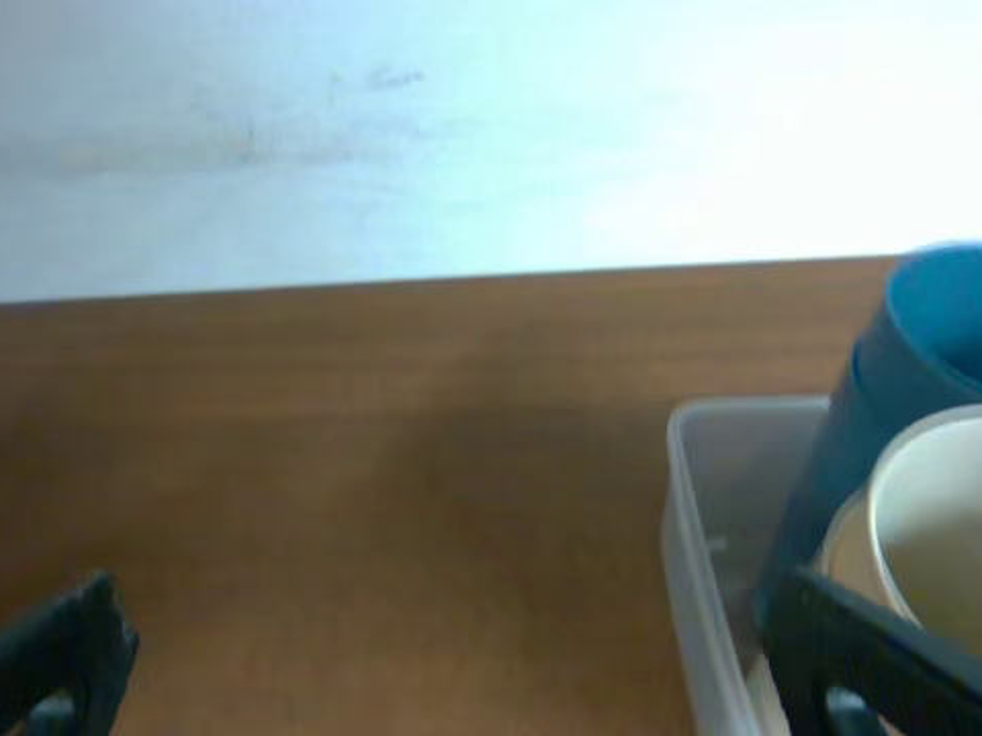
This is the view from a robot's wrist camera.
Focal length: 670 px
The depth at the container at 741,440 is 13.2 inches.
To grasp the container at 741,440, the jaws have to slide right.
